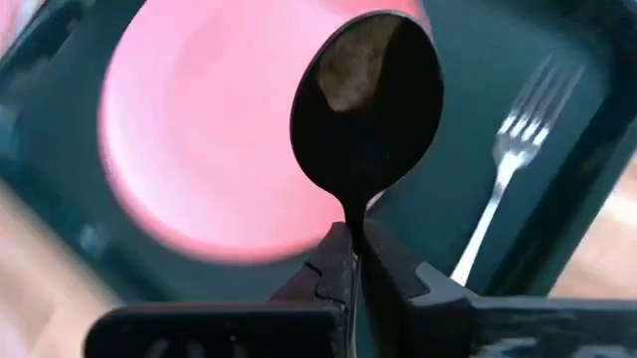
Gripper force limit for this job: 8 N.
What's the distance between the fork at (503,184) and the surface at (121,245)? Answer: 28.2 cm
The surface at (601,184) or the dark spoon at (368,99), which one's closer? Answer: the dark spoon at (368,99)
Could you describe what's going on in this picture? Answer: A gripper at the bottom of the view is holding a dark spoon upright in front of the camera. Behind it, a pink plate and a silver fork lie on a dark green tray, which rests on a pale surface. The background is blurry.
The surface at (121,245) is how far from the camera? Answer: 25.3 cm
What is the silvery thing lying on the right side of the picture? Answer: It is a fork.
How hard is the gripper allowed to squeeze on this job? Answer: The gripper force is limited to 8 N.
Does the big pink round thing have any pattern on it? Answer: No, it looks plain
